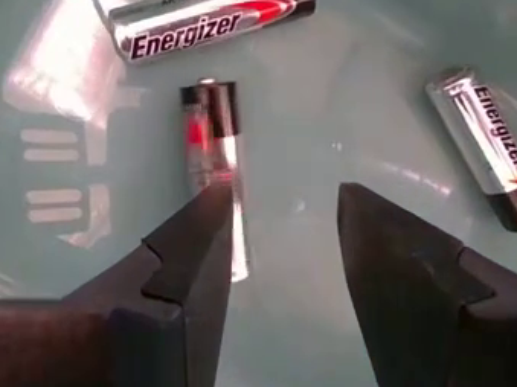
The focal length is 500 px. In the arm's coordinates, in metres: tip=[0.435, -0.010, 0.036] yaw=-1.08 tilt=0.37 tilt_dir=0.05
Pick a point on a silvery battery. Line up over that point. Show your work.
Silvery battery: pixel (212, 134)
Going straight down, the gripper lands at: (260, 193)
Offset right in the image ~ -0.015 m
Offset up in the image ~ 0.017 m
Image right, in the arm's axes = (cos(yaw), sin(yaw)) = (cos(-1.08), sin(-1.08)) = (0.471, -0.882)
Image up, in the arm's axes = (-sin(yaw), cos(yaw)) = (0.882, 0.471)
Move = offset right * image right + offset up * image up = -0.015 * (0.471, -0.882) + 0.017 * (0.882, 0.471) = (0.008, 0.021) m
Target = tip + move = (0.435, -0.010) + (0.008, 0.021) = (0.443, 0.011) m
Distance to move = sqrt(0.008**2 + 0.021**2) = 0.022 m
Lined up already (within 0.02 m)? 0.022 >= 0.02, so no
